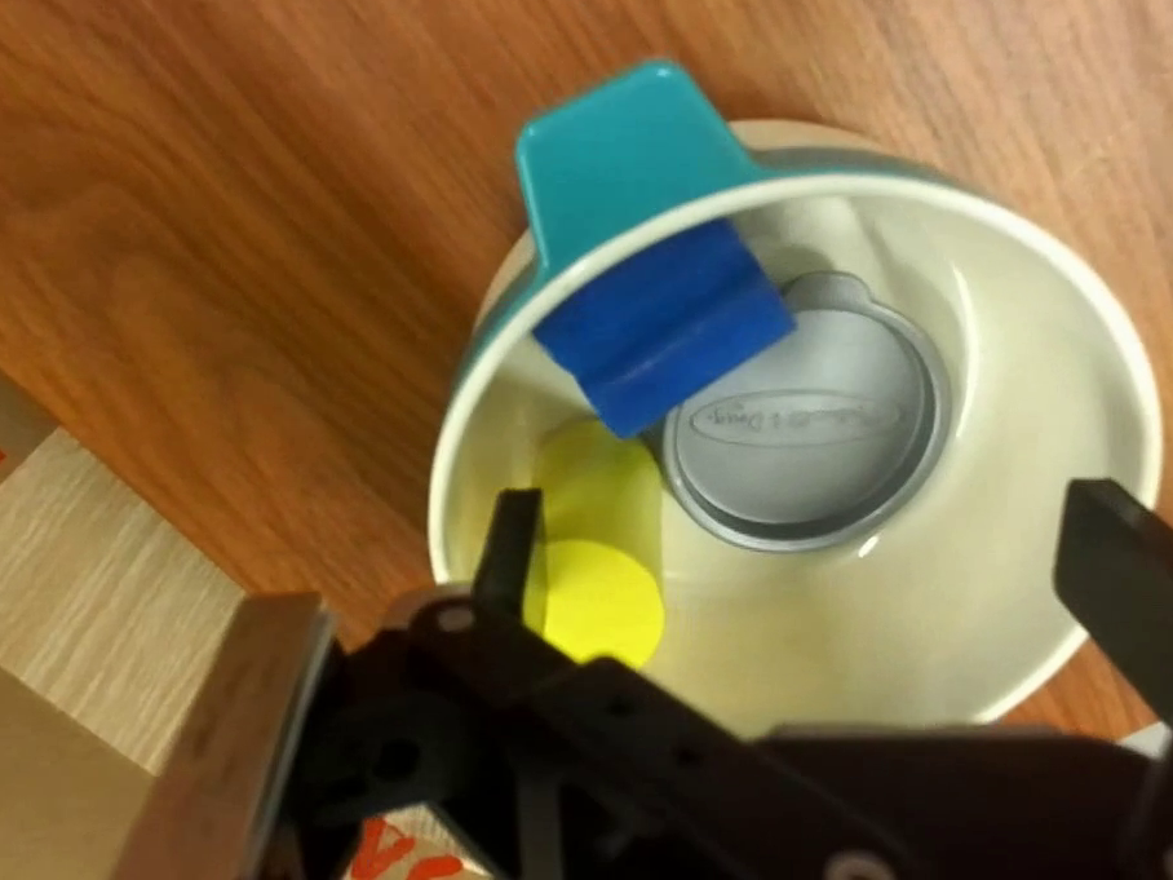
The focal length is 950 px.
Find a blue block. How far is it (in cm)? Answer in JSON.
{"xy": [678, 313], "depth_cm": 15.9}
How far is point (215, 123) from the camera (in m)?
0.18
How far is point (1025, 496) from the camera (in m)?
0.19
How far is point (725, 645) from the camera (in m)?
0.21
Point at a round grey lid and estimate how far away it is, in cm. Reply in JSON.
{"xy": [805, 442], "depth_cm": 20.4}
